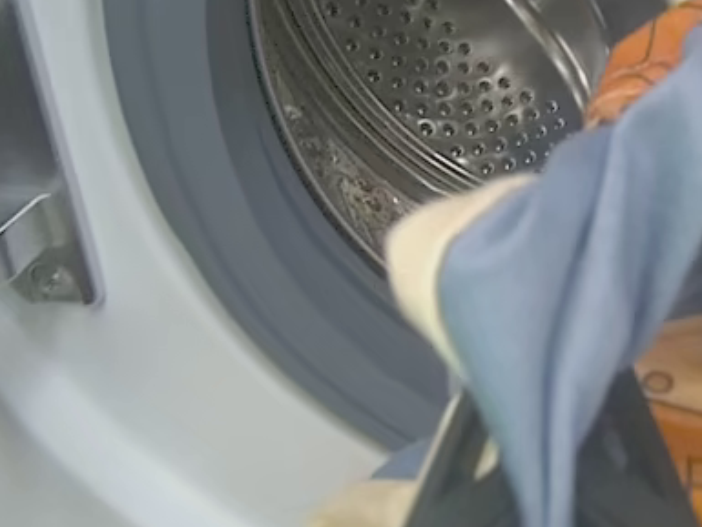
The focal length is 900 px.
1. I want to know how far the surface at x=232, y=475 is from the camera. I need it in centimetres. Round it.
Roughly 33 cm from the viewpoint.
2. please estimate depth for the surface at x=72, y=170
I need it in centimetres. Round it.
Close to 27 cm.
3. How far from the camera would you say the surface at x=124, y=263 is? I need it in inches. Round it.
Maybe 11 in.
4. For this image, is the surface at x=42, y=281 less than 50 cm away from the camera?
Yep.
